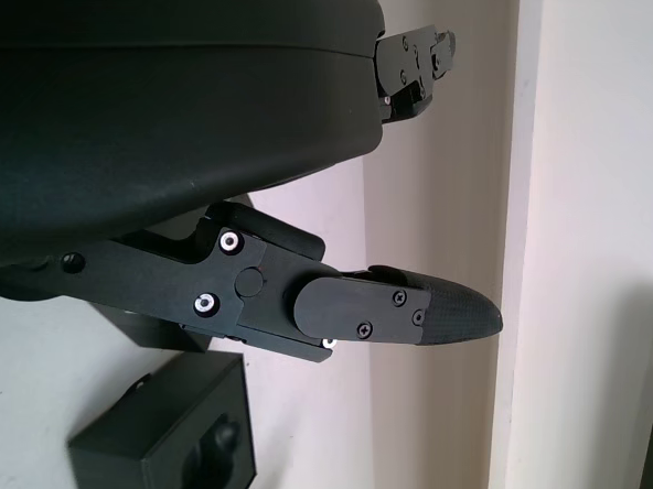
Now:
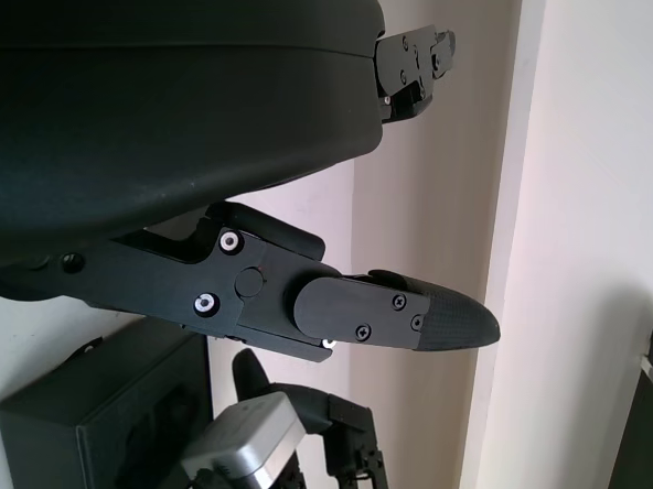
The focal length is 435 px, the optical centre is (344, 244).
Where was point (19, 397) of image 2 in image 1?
[86, 434]
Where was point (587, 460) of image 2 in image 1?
[616, 460]
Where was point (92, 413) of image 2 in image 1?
[153, 446]
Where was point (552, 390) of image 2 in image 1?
[575, 391]
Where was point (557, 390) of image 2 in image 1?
[580, 391]
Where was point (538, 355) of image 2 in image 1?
[559, 357]
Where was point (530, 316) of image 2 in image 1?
[547, 320]
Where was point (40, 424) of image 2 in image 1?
[108, 459]
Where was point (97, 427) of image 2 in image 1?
[158, 459]
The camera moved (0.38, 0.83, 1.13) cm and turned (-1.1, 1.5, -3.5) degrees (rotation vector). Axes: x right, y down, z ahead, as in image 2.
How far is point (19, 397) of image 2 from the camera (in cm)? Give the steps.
In image 1: (86, 434)
Lens distortion: small
With the camera's turn undone = (86, 434) rotated by (1.1, -1.5, 3.5) degrees = (61, 411)
Shift in x = 61 - 19 = 42 px
Pixels from centre = 61 - 344 = -283 px
Depth = (focal length * move right - pixels from centre * move ahead) / shift = (435 * 0.38 - (-283) * 1.13) / 42 = (165.3 - (-319.79)) / 42 = 485.09 / 42 = 11.5 cm
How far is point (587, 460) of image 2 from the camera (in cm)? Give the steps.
In image 1: (616, 460)
Lens distortion: small
With the camera's turn undone = (616, 460) rotated by (1.1, -1.5, 3.5) degrees = (585, 462)
Shift in x = 585 - 587 = -2 px, too small to triangulate
Depth ~ 48.6 cm
